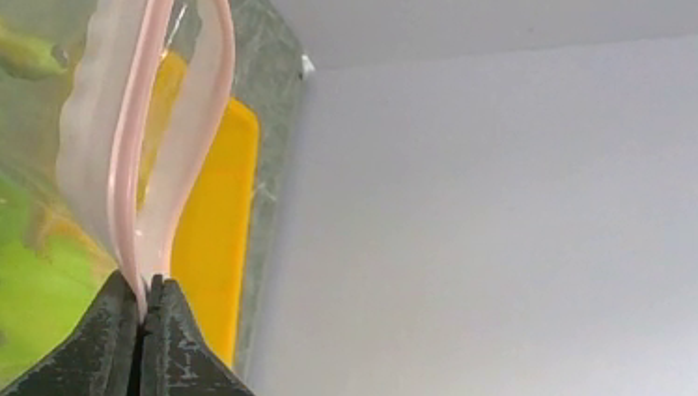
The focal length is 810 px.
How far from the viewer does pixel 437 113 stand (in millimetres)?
1053

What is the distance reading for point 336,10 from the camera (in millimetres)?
1008

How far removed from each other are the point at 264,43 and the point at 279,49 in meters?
0.040

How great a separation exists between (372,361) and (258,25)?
0.418 m

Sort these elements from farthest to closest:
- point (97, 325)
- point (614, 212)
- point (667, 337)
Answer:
point (614, 212)
point (667, 337)
point (97, 325)

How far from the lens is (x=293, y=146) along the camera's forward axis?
3.531ft

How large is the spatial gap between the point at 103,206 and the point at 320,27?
3.084ft

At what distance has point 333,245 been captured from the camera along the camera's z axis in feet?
3.372

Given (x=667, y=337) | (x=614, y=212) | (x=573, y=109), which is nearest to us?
(x=667, y=337)

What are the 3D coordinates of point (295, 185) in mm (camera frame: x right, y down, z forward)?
(-74, -16, 1079)

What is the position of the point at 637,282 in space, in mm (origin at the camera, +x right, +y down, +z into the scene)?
(287, 87, 899)

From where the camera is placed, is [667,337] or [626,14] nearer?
[667,337]

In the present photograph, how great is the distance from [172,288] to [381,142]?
939 millimetres

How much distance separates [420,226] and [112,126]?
87.4 cm

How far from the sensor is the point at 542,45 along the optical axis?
1.035 m

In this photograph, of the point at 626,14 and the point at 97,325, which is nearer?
the point at 97,325

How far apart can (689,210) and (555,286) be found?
0.501 ft

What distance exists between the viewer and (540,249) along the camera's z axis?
0.945 meters

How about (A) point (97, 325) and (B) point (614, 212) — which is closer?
(A) point (97, 325)

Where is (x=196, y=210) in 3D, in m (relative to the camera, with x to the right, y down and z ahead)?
(-0.157, 0.012, 0.817)

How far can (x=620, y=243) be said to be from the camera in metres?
0.920

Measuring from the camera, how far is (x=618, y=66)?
3.284 feet

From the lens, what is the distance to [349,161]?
1.067 meters
